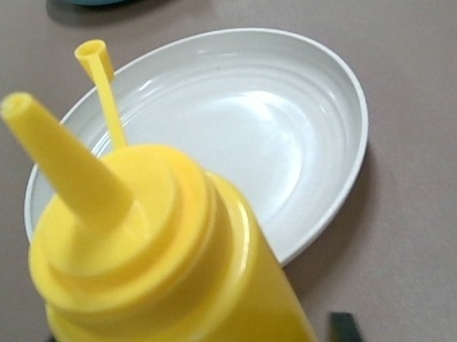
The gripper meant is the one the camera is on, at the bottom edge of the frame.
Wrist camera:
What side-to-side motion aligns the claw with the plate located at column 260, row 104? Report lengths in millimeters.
The horizontal offset in the image from the tool tip to the plate located at column 260, row 104 is 19 millimeters to the right.
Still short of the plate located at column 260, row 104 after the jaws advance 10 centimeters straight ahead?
Yes.
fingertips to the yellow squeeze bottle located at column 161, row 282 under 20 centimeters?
Yes.
